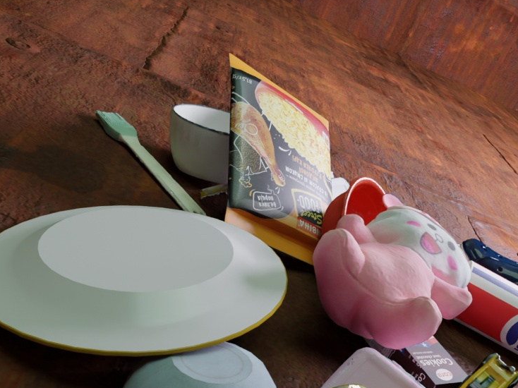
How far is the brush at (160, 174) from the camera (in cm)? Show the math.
Edges: (101, 111), (204, 215)
True size parallel to the image plane ≈ 16.4 cm
Size in the image = sqrt((204 - 101)^2 + (215 - 111)^2) = 146 px
Focal length ≈ 650 px
Depth = focal length * true size / size in the image = 650 * 16.4 / 146 = 73.0 cm
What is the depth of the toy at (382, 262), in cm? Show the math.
Edges: (343, 215), (434, 333)
True size parallel to the image plane ≈ 14.2 cm
Size in the image = sqrt((434 - 343)^2 + (333 - 215)^2) = 149 px
Depth = focal length * true size / size in the image = 650 * 14.2 / 149 = 61.9 cm
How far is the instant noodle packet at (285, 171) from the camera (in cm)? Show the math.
Edges: (230, 54), (311, 262)
True size parallel to the image plane ≈ 24.6 cm
Size in the image = sqrt((311 - 230)^2 + (262 - 54)^2) = 223 px
Depth = focal length * true size / size in the image = 650 * 24.6 / 223 = 71.7 cm
